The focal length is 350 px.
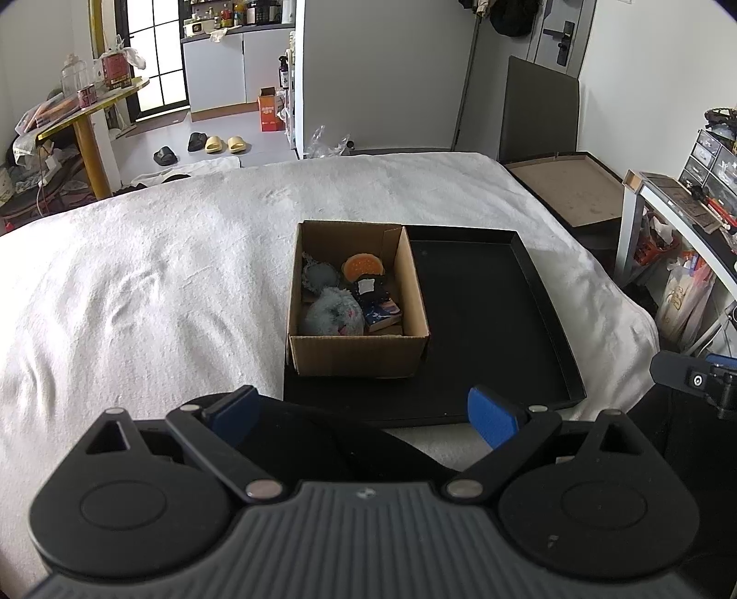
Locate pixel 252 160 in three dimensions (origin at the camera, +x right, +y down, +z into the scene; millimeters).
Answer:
(-611, -796, 1677)

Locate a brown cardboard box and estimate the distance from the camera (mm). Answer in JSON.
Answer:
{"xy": [359, 355], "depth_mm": 349}

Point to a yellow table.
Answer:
(78, 120)

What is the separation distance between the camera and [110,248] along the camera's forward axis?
1.793 ft

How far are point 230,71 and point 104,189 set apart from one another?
166.7 centimetres

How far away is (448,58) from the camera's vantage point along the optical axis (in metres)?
1.358

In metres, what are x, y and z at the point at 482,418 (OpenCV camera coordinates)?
(0.042, 0.039, 0.111)

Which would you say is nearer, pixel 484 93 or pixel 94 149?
pixel 94 149

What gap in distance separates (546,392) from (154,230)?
73.9cm

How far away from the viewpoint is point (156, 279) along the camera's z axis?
496mm

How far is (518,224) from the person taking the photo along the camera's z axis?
2.139 feet

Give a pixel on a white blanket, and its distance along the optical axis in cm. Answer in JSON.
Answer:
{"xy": [137, 286], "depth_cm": 48.5}

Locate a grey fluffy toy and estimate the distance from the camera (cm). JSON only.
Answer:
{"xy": [330, 314], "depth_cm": 37.6}

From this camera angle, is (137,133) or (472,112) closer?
(472,112)

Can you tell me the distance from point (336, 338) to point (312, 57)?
1467 millimetres

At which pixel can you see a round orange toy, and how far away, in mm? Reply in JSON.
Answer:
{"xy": [362, 266], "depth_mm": 464}

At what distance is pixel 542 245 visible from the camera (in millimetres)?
606

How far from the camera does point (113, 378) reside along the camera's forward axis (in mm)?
366

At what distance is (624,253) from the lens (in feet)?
2.140

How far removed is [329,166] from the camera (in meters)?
0.767

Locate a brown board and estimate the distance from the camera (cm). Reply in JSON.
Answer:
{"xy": [571, 189], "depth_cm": 78.8}

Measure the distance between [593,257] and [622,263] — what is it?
226 mm

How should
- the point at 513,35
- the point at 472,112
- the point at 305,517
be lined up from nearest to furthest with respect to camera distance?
1. the point at 305,517
2. the point at 513,35
3. the point at 472,112
